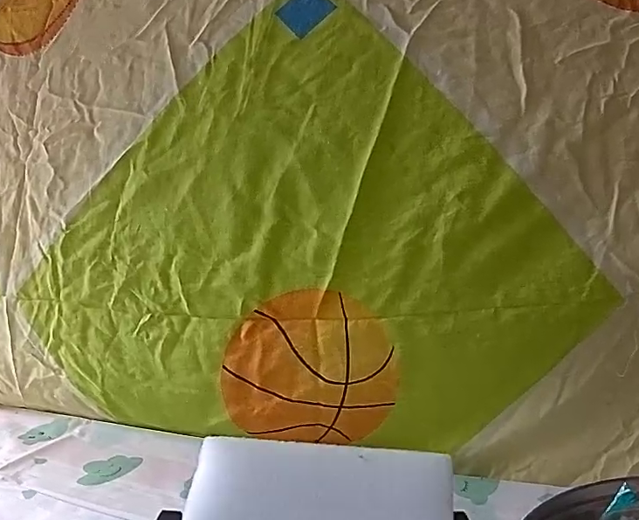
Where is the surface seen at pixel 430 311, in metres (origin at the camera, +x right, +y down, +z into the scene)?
(0.082, 0.037, 0.390)

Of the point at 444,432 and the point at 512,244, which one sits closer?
the point at 512,244

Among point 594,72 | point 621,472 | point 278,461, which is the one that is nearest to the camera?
point 278,461

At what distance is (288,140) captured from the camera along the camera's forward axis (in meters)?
0.405

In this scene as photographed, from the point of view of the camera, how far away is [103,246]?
449 millimetres

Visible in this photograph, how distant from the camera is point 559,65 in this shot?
1.173ft

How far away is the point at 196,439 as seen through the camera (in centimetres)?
45.8

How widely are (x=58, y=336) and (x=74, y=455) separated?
117 mm

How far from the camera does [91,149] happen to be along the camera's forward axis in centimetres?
44.8

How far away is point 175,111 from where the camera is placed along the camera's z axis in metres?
0.426

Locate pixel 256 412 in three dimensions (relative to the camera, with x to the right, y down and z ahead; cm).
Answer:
(-5.3, 12.7, 43.5)

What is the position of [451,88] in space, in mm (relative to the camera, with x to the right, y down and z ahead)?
(96, -130, 376)

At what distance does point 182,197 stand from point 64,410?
0.865 ft

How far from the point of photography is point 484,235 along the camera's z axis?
1.232ft

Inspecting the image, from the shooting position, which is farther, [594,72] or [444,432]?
[444,432]

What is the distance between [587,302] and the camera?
1.205 ft

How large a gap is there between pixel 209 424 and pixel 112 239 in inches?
7.32

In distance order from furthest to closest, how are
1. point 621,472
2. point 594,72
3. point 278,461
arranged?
point 621,472, point 594,72, point 278,461

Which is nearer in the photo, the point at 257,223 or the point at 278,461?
the point at 278,461

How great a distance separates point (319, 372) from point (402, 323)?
77mm

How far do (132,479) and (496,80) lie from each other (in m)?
0.418

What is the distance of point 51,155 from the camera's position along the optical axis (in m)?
0.458

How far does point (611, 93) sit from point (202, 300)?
1.182 feet
